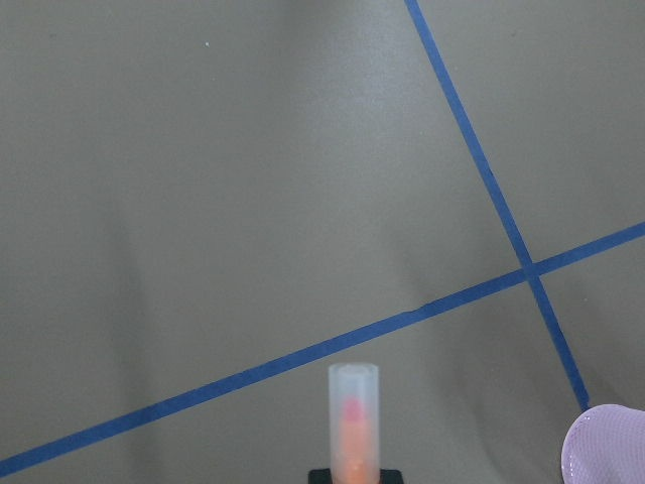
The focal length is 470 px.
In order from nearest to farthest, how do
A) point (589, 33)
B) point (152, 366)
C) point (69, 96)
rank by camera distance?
point (152, 366) → point (69, 96) → point (589, 33)

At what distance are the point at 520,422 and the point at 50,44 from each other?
44.4cm

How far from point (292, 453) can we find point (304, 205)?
6.82 inches

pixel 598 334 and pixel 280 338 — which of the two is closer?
pixel 280 338

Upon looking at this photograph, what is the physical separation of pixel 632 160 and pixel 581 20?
0.427 feet

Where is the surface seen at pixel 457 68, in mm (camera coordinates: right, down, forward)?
(110, -144, 381)

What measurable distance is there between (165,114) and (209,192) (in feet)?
0.22

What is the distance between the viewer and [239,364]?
0.32 metres

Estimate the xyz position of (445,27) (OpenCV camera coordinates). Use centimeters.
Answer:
(10.2, -17.9, 38.7)

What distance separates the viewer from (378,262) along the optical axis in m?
0.35

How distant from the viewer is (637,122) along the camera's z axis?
39.1 centimetres

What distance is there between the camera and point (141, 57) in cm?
35.5

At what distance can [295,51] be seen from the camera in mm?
369

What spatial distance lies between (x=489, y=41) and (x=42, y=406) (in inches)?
16.99

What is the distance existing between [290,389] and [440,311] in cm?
12.2

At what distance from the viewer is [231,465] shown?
31.0cm

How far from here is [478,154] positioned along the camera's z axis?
370 mm

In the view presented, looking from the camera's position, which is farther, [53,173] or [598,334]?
[598,334]

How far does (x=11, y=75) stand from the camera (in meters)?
0.34

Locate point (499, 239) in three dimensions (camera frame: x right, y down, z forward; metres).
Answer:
(0.136, -0.004, 0.359)

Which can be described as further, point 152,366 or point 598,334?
point 598,334

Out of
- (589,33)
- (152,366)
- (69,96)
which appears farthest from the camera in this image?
(589,33)

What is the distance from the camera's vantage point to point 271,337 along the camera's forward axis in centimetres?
32.8
